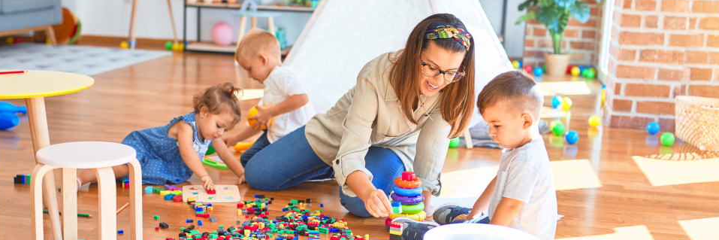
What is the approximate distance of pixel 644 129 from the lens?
362 cm

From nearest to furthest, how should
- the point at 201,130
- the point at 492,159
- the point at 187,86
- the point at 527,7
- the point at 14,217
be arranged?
the point at 14,217, the point at 201,130, the point at 492,159, the point at 187,86, the point at 527,7

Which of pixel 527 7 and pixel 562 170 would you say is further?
pixel 527 7

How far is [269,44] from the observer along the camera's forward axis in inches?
106

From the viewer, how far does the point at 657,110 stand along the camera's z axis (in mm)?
3607

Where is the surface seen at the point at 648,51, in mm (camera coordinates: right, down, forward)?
(1473, -348, 3539)

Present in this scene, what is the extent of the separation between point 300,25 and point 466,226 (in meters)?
5.10

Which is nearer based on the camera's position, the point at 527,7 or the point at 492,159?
the point at 492,159

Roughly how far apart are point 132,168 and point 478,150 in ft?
5.95

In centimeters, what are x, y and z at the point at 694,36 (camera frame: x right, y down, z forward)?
(168, -42, 348)

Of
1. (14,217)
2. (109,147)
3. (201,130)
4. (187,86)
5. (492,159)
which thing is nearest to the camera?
(109,147)

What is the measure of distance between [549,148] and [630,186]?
2.03 ft

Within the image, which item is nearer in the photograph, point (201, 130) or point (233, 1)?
point (201, 130)

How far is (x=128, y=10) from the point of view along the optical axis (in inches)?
253

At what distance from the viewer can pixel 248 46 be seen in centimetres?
268

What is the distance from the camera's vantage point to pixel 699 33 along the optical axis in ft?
11.4

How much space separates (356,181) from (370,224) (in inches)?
13.2

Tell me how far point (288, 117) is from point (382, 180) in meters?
0.73

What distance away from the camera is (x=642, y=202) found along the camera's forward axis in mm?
2381

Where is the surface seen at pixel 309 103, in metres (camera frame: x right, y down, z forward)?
(-0.21, -0.07, 2.91)

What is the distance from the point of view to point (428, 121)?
2056 mm

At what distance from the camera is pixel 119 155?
5.22 feet

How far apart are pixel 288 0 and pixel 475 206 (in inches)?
179
